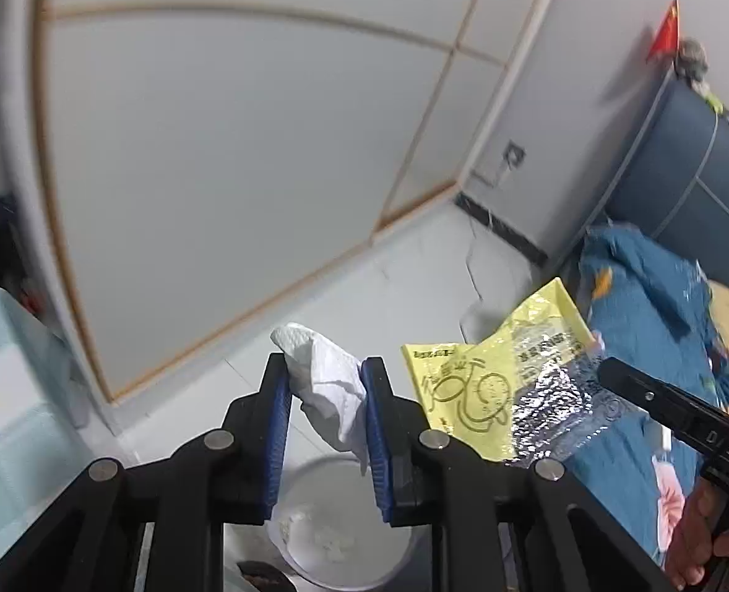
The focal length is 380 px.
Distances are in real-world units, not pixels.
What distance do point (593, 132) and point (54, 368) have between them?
1.697 meters

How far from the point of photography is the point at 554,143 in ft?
4.239

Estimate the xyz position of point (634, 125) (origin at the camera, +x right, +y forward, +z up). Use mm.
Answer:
(1050, 1074, 614)

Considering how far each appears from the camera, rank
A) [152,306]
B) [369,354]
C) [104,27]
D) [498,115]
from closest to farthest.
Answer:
[104,27], [152,306], [369,354], [498,115]

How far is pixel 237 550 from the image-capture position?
0.522 m

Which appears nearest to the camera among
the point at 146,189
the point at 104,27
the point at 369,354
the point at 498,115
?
the point at 104,27

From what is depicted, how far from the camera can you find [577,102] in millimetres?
1156

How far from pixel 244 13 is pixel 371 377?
0.348 metres

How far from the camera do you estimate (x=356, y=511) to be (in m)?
0.597

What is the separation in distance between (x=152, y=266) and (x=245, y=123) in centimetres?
20.4

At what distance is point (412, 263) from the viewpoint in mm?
1255

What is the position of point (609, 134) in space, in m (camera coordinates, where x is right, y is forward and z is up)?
(0.966, 1.148, 0.593)

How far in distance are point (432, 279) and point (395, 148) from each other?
54.5 centimetres

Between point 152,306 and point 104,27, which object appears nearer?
point 104,27

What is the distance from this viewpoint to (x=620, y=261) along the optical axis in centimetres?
64.8

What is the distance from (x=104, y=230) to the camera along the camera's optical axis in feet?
1.020

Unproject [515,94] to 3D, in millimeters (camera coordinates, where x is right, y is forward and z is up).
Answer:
(618, 1272, 775)

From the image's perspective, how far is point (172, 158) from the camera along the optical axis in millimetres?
329

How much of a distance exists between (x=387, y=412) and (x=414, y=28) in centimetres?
62.9

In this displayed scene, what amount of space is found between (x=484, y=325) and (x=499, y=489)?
3.794 feet

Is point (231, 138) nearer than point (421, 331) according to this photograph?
Yes

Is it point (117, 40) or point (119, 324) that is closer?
point (117, 40)

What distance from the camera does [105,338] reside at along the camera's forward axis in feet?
1.336
